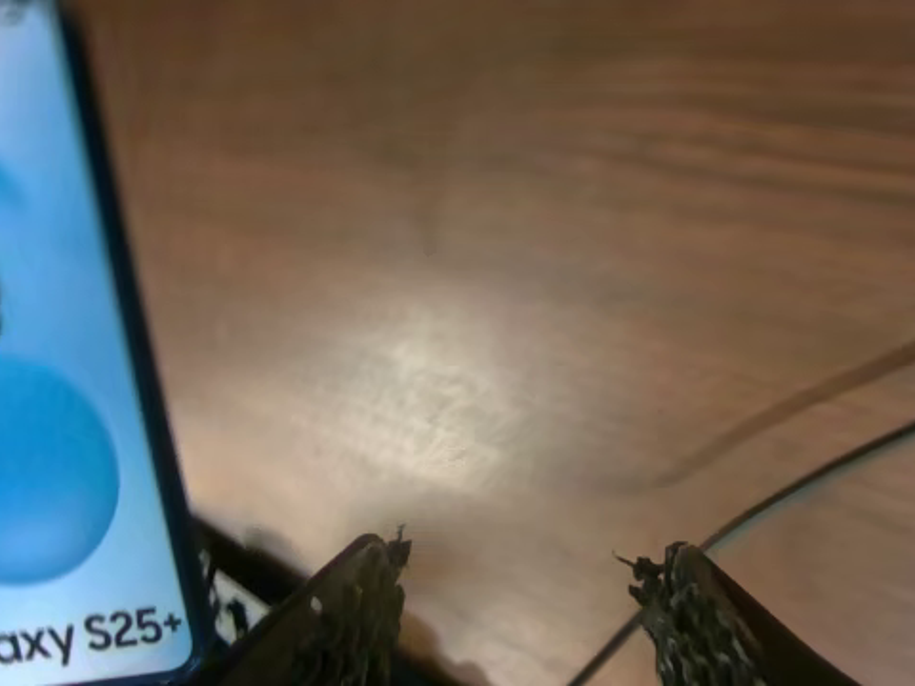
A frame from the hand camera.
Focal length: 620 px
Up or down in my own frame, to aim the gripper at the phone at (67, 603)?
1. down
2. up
1
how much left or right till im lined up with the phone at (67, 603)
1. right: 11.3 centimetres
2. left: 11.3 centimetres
2
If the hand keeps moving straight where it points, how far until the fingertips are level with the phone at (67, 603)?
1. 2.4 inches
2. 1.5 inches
2
